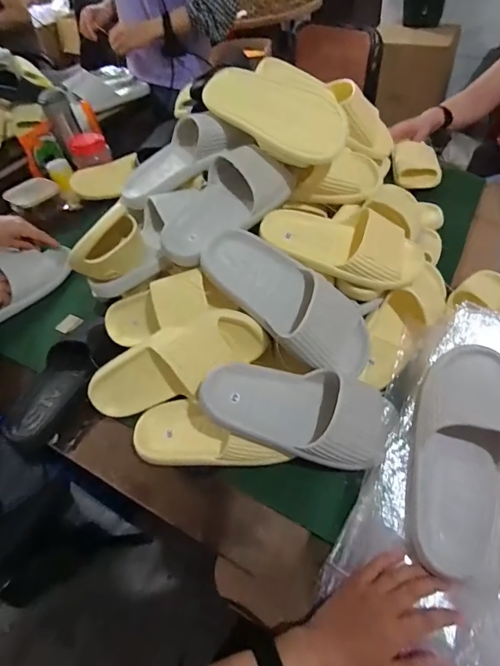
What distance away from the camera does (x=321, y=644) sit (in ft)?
1.397

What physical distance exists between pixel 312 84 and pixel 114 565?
3.897ft

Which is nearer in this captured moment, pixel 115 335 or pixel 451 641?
pixel 451 641

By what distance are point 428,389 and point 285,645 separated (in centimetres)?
31.7

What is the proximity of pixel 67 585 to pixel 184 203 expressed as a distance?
100.7 cm

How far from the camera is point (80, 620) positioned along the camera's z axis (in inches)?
40.80

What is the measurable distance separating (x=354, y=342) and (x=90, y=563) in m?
0.965

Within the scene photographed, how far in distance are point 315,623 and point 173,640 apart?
0.726 m

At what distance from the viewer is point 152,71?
1.159m

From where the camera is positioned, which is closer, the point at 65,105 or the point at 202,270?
the point at 202,270

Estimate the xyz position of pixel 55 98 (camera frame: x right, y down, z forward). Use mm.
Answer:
(-458, -566, 940)

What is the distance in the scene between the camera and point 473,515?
42.4 cm

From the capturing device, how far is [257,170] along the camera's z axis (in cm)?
53.8

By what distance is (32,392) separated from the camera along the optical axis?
2.150ft

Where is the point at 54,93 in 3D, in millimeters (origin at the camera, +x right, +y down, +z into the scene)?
(-456, -574, 930)

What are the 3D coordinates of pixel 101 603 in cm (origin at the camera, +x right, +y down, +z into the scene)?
(-35.4, 65.0, 105.1)

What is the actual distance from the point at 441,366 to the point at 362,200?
0.285m

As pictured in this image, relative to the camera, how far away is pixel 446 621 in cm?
39.7

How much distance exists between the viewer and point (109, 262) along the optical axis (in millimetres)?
566

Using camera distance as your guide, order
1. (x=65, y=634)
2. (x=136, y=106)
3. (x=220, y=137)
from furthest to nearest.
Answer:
(x=136, y=106)
(x=65, y=634)
(x=220, y=137)

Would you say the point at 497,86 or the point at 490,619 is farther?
the point at 497,86

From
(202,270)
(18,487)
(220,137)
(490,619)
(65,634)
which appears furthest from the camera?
(65,634)

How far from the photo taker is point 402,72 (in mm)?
1629
